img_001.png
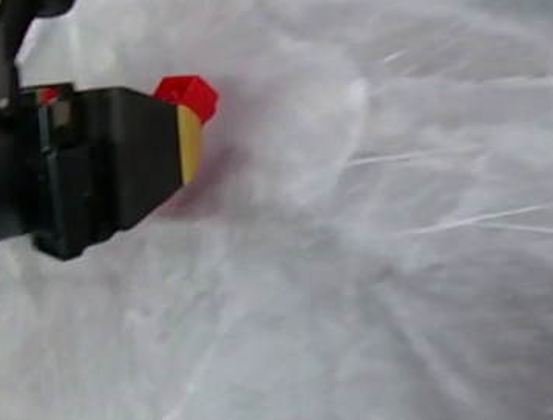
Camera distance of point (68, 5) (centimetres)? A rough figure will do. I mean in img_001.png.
26

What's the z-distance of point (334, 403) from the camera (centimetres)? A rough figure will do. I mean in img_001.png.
25

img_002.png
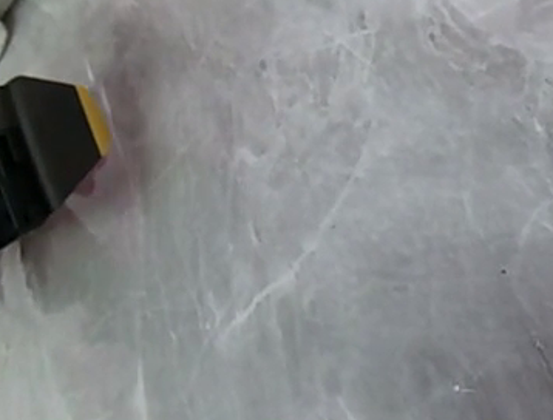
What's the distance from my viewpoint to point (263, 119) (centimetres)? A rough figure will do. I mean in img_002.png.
27

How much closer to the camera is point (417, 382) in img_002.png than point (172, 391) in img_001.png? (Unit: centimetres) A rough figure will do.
11

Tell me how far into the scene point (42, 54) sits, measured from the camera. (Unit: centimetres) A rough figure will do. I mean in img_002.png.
46

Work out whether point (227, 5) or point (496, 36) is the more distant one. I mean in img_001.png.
point (227, 5)

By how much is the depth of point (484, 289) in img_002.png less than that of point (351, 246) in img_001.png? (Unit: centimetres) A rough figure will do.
10

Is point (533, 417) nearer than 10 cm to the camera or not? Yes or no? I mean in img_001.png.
no

